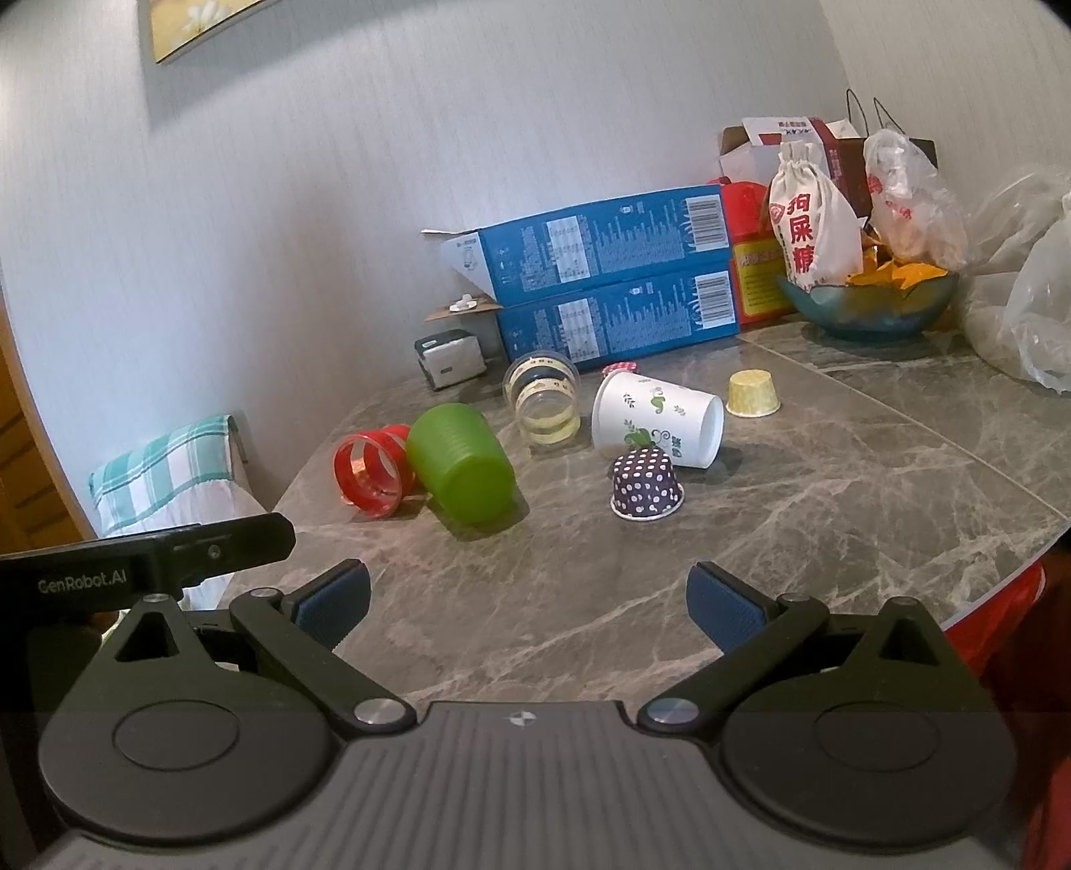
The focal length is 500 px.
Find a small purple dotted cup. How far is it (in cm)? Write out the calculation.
Location: (646, 486)
Opposite edges: (611, 485), (677, 480)
Span in pixels = √((677 - 611)² + (485 - 480)²) = 66 px
Actual span ≈ 4.3 cm
Distance from the camera = focal length · actual span / span in pixels = 500 · 4.3 / 66 = 32.6 cm
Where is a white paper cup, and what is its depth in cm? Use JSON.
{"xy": [660, 419], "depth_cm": 33.6}
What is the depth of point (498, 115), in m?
0.731
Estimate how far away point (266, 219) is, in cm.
75.7
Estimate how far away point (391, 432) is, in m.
0.437
